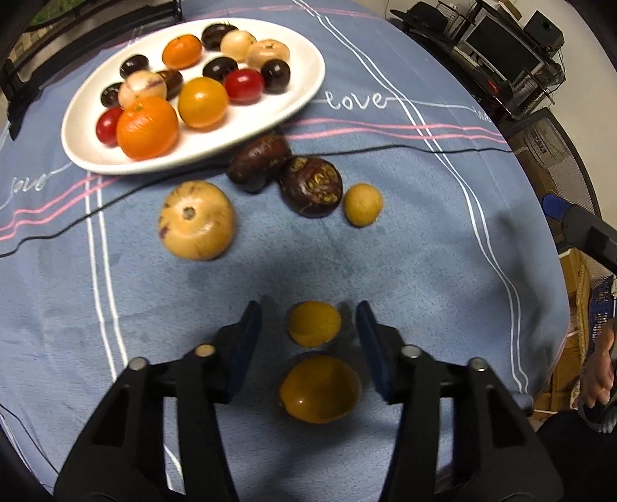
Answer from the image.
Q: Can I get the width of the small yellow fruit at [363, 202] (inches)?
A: 1.0 inches
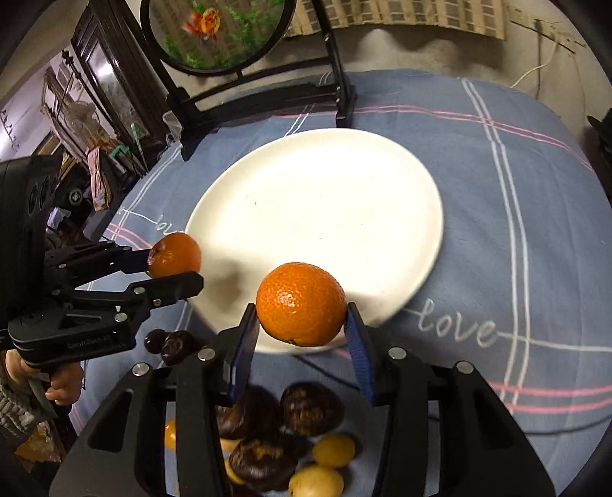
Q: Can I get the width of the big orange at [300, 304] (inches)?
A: 1.7 inches
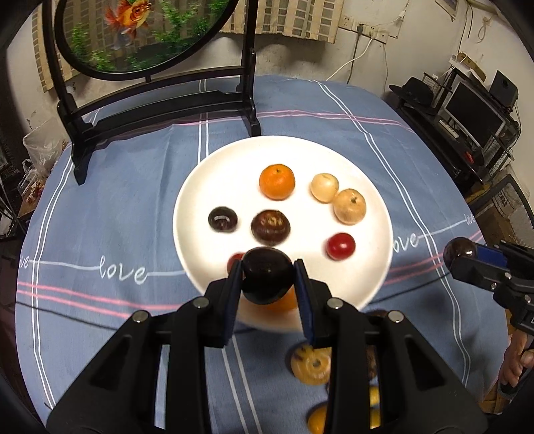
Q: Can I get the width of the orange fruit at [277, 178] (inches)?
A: 1.7 inches
